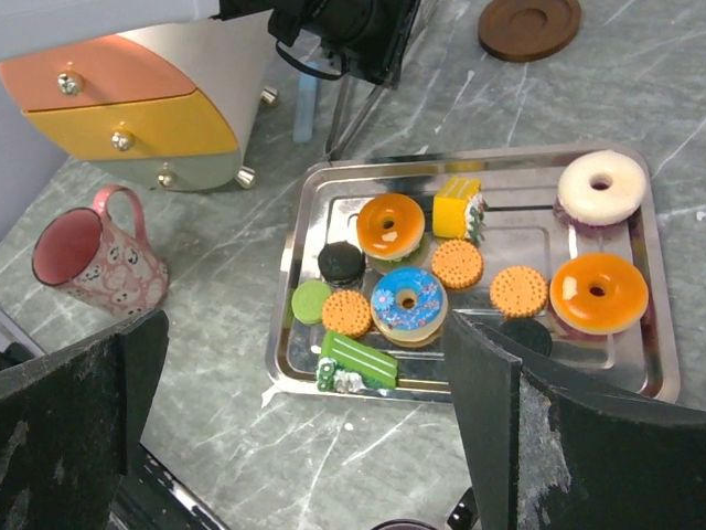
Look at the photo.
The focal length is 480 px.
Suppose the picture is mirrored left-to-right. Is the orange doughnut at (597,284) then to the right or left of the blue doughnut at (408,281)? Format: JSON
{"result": "left"}
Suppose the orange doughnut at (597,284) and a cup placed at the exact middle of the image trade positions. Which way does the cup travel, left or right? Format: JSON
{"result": "right"}
